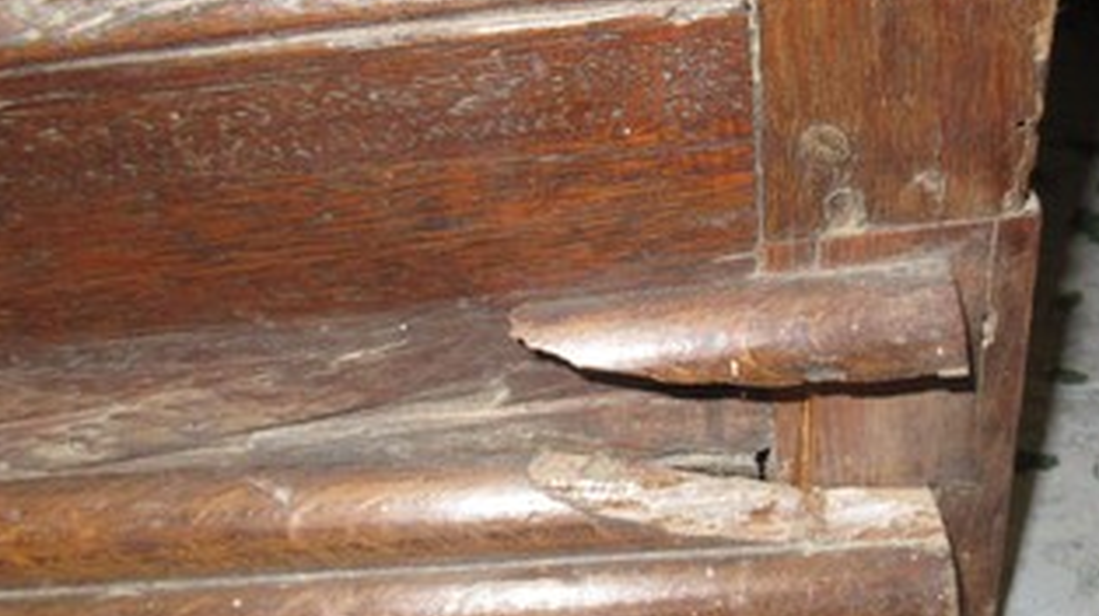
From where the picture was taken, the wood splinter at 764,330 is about 294 mm away.
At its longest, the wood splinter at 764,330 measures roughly 91 mm.
